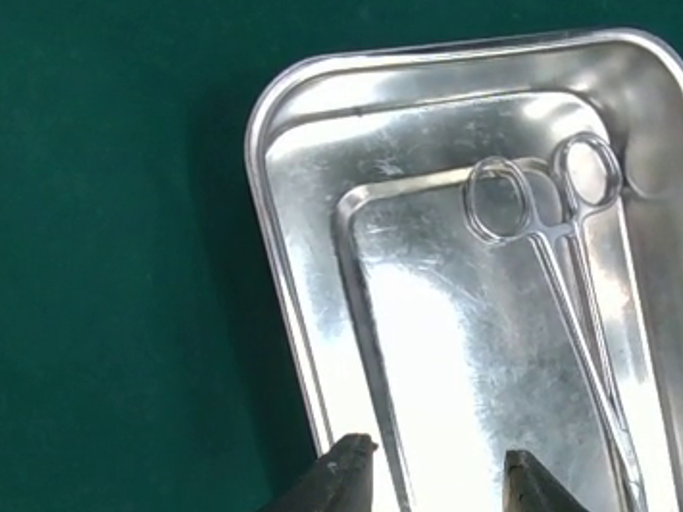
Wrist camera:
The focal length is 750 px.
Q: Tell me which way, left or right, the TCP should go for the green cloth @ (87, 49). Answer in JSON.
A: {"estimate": "left"}
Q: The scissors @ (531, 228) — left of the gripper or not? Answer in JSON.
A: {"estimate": false}
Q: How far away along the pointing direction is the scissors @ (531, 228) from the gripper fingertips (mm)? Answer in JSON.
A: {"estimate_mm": 145}
